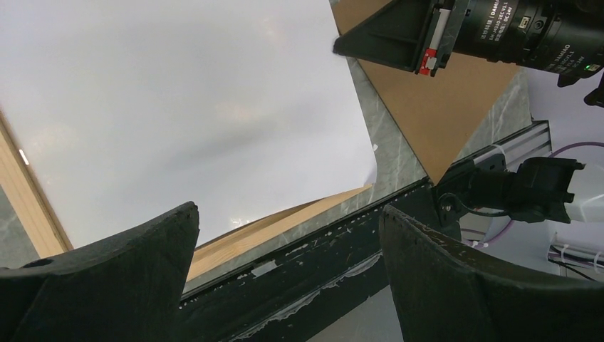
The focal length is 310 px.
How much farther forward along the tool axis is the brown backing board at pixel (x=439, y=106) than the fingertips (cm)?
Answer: 30.7
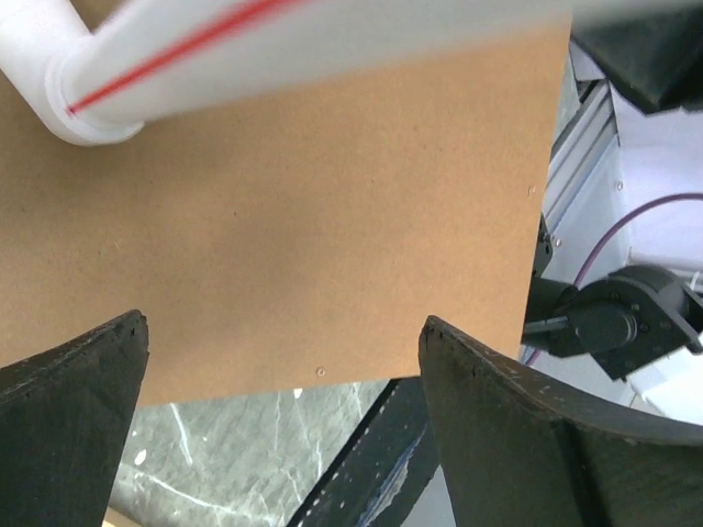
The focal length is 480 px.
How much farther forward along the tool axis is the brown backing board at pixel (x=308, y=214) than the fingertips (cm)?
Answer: 9.4
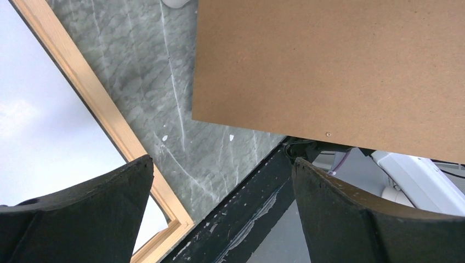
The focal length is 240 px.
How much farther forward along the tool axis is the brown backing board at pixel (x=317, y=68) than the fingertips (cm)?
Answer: 12.0
